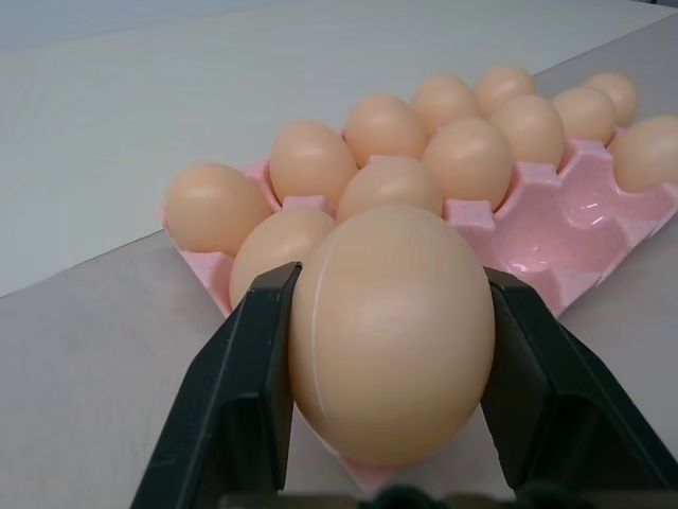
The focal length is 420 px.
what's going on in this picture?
a dark gripper is holding an egg above a tray that's partly filled with more eggs, on a grey surface.
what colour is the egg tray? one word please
pink
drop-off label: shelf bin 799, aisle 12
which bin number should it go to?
bin 799
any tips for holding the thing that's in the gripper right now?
grip it gently and evenly so the shell doesn't crack.
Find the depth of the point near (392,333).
6.9 centimetres.
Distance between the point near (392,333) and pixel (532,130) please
17.7 centimetres.
